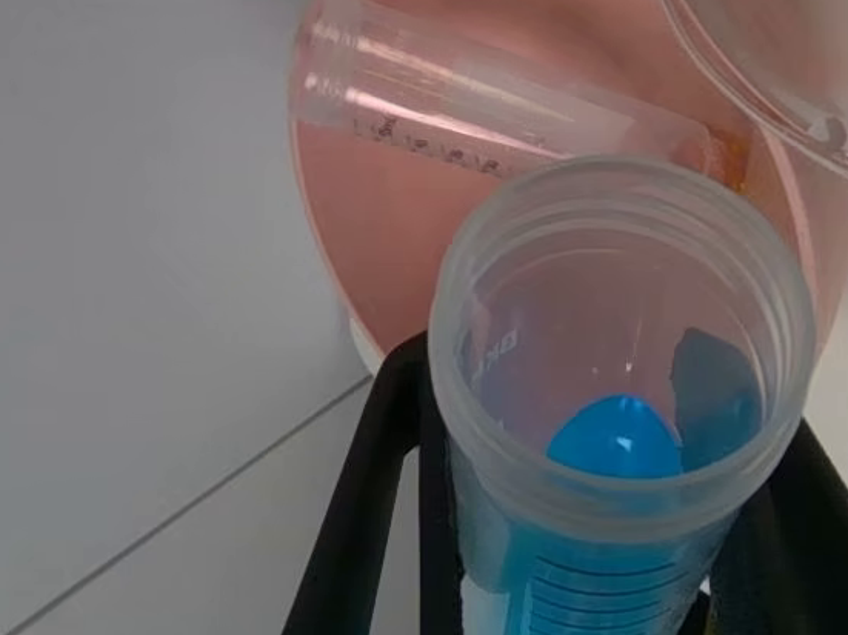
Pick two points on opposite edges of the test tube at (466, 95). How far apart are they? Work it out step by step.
Physical size ~ 11.7 cm
Endpoints: (302, 49), (744, 175)
Size in the image = sqrt((744 - 302)**2 + (175 - 49)**2) = 460 px
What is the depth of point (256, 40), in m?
0.323
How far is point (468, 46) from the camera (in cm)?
23.1
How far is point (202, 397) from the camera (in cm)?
38.2
